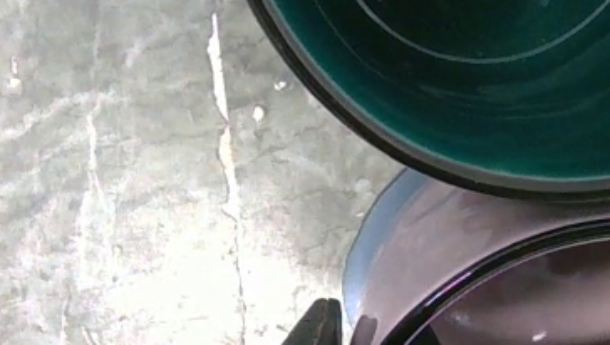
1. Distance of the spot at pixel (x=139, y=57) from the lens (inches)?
7.2 inches
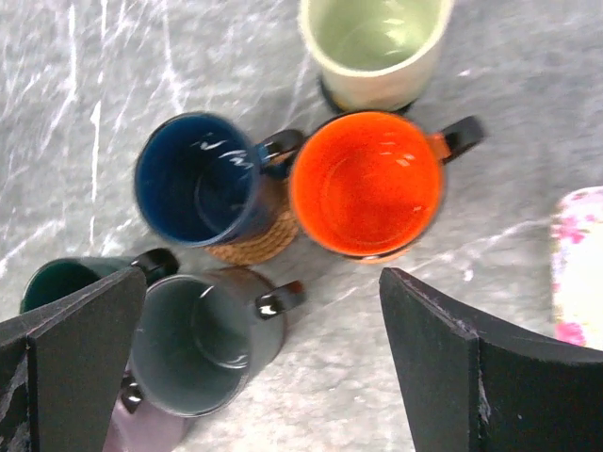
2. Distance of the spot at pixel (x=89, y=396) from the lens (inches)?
4.1 inches
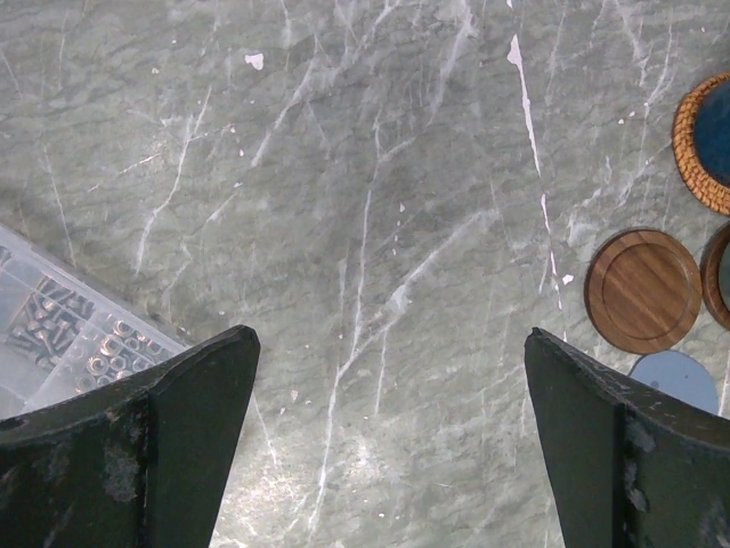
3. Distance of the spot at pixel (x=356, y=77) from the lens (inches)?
13.2 inches
